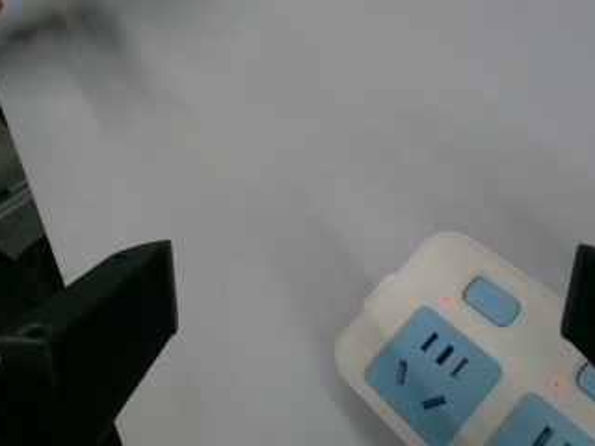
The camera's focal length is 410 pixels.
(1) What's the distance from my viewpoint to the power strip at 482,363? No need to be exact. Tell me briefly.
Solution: Roughly 0.13 m from the viewpoint.
